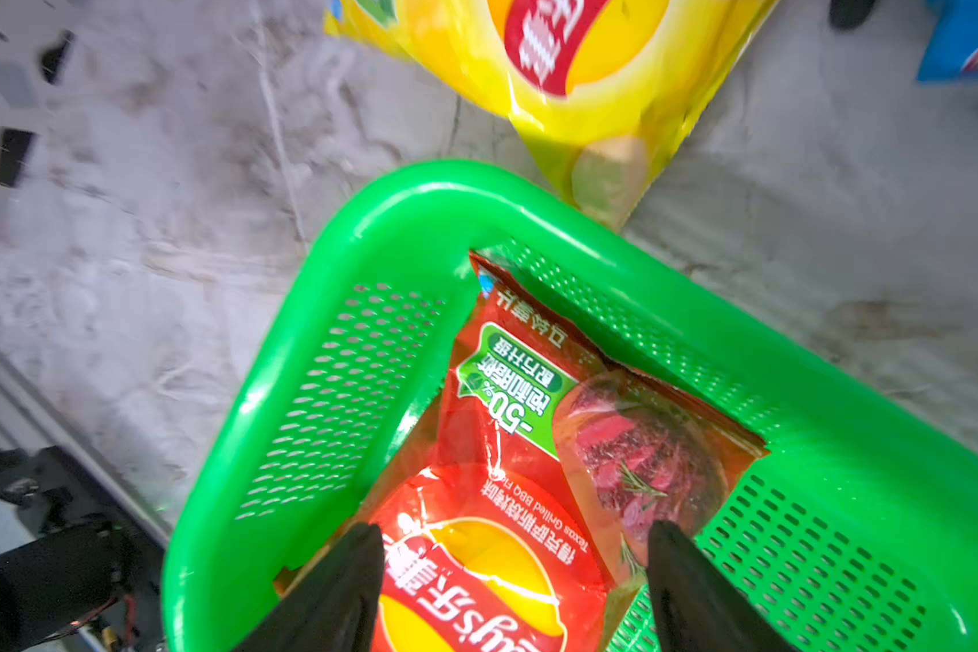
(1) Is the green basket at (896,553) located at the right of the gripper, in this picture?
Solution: yep
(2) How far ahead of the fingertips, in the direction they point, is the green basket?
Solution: 61 millimeters
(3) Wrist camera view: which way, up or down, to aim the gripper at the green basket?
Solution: down
